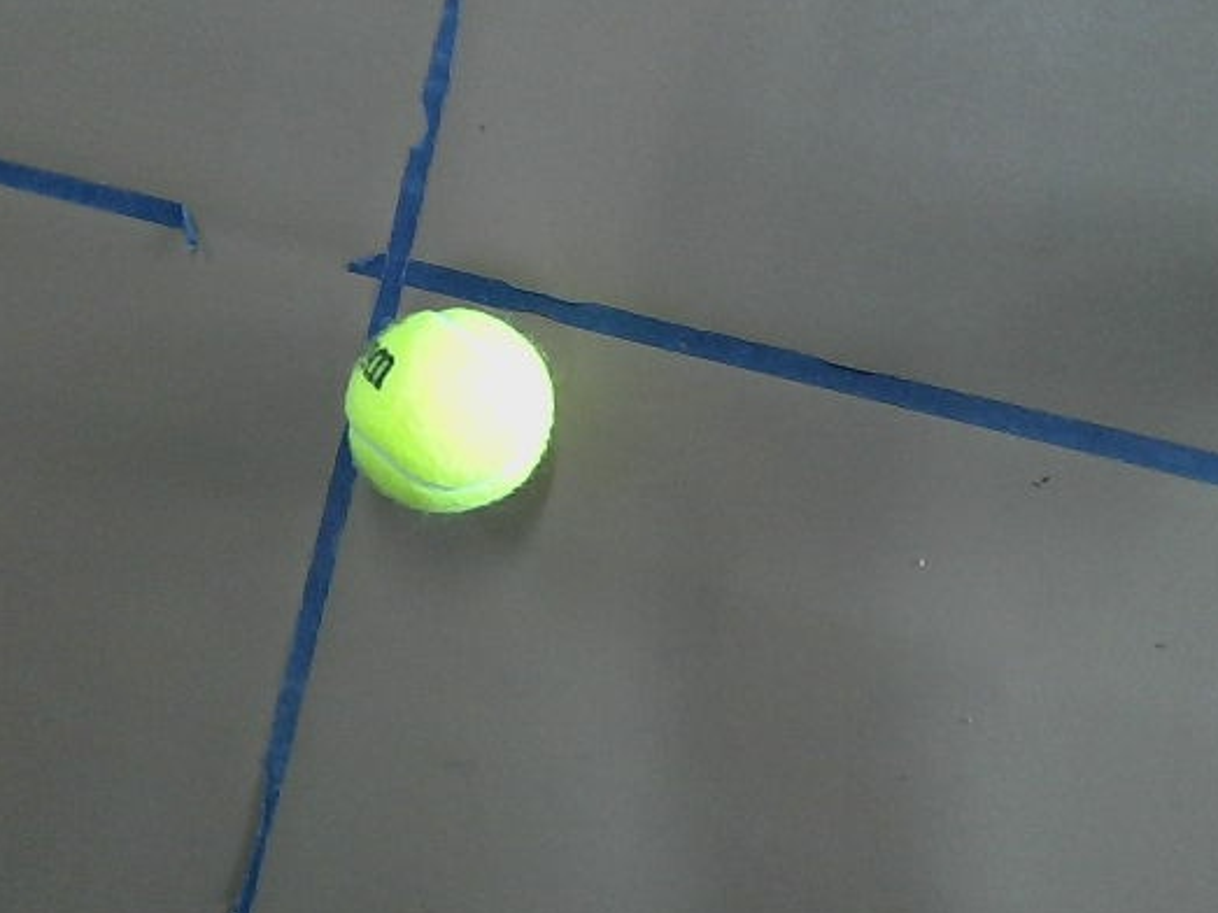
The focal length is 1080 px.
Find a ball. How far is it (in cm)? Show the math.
Pixel: (448, 406)
Edge pixels: (345, 409), (553, 409)
Size in pixels = 553 - 345 = 208 px
Physical size: about 6.5 cm
Distance = focal length * physical size / size in pixels = 1080 * 6.5 / 208 = 33.8 cm
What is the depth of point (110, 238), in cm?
42.5
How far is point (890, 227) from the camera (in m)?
0.369
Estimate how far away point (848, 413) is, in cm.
37.3
